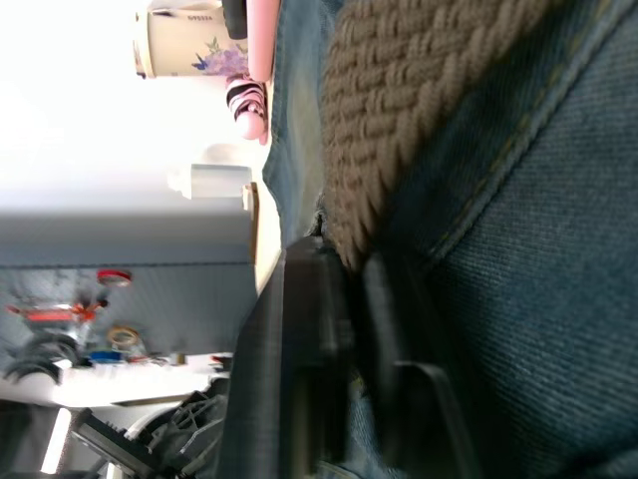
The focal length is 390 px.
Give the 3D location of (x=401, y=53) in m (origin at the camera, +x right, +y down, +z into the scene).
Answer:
(0.015, -0.030, 0.067)

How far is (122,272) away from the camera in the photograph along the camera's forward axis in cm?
106.3

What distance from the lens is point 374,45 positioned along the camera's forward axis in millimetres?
71

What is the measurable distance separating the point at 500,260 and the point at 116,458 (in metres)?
0.205

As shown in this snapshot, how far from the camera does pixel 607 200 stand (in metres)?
0.061

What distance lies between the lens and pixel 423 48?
6.4cm

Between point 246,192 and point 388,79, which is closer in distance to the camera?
point 388,79

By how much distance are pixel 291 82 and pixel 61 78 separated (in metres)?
0.512

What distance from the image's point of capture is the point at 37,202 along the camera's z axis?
915 millimetres

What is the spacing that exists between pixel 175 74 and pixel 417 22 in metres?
0.597

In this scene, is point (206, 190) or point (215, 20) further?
point (206, 190)

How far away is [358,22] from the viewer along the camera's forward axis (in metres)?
0.074

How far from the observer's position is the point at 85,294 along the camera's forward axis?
3.764 feet

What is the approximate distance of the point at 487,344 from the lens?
0.246 feet

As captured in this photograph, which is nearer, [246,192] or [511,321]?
[511,321]

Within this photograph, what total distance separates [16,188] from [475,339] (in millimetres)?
1060

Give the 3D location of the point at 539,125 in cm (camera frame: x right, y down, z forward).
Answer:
(3.8, -1.8, 6.7)
